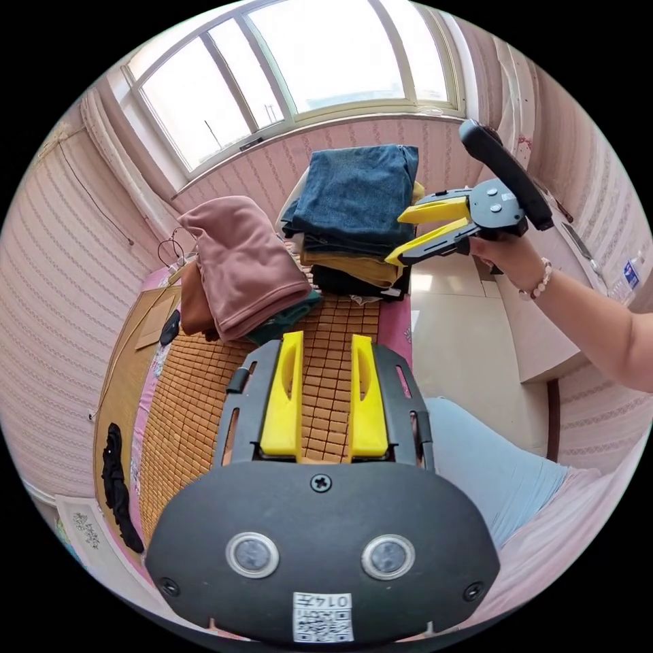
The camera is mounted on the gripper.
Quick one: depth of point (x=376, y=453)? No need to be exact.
6cm
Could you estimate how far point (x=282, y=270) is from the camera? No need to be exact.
34cm
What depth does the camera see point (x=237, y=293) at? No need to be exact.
33cm
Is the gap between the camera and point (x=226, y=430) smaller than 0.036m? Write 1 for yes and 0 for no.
0
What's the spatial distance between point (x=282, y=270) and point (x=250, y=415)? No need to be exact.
32cm
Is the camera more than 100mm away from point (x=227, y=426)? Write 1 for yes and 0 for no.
0
